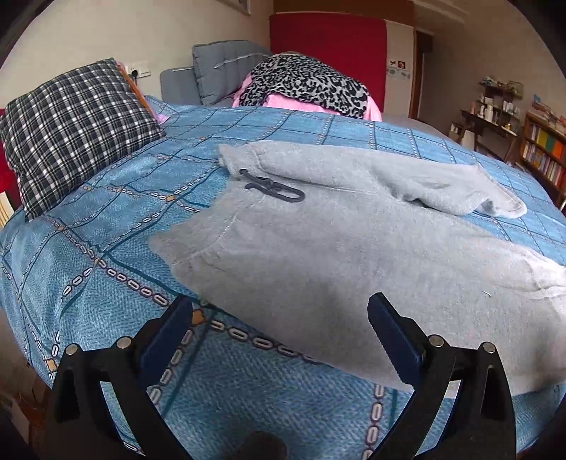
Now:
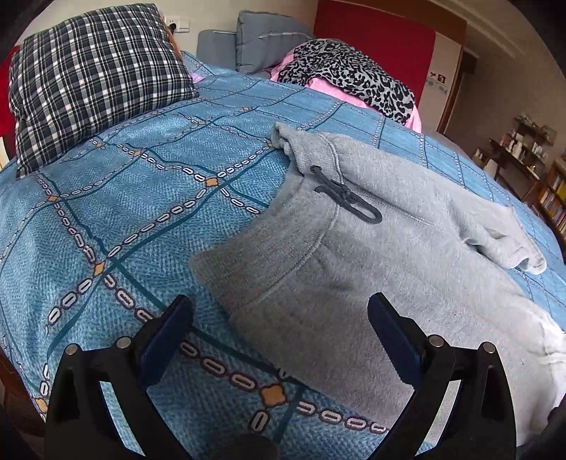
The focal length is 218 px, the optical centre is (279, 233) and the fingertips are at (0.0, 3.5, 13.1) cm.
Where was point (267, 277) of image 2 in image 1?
[196, 244]
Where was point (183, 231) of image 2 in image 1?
[150, 231]
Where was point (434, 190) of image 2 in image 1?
[353, 162]
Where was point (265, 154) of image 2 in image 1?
[212, 171]
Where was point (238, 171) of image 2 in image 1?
[190, 187]
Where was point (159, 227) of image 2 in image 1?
[134, 231]
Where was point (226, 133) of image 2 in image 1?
[184, 162]
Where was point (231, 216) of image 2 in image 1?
[184, 218]
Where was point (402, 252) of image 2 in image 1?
[322, 218]
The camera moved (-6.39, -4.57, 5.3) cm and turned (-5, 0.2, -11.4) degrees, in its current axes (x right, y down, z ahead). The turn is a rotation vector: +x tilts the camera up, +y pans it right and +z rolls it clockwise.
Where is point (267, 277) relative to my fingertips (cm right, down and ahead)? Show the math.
Match in image 1: (196, 244)
Lens distortion: too large to triangulate
Depth ≈ 12.5 cm
Right of the camera = (x - centre x) * depth / focal length = (267 - 279) * 12.5 / 218 = -0.7 cm
Down from the camera = (y - centre y) * depth / focal length = (277 - 233) * 12.5 / 218 = 2.5 cm
Offset = (right, down, depth) - fingertips = (-0.7, 2.5, 12.5) - (0.0, 3.5, 13.1) = (-0.7, -1.0, -0.6) cm
Between the fingers? maybe
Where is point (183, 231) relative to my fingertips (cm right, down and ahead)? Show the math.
Match in image 1: (150, 231)
Lens distortion: too large to triangulate
Depth ≈ 14.8 cm
Right of the camera ≈ -7.1 cm
Down from the camera ≈ -0.2 cm
Offset = (right, down, depth) - fingertips = (-7.1, -0.2, 14.8) - (0.0, 3.5, 13.1) = (-7.1, -3.7, 1.7) cm
Between the fingers? no
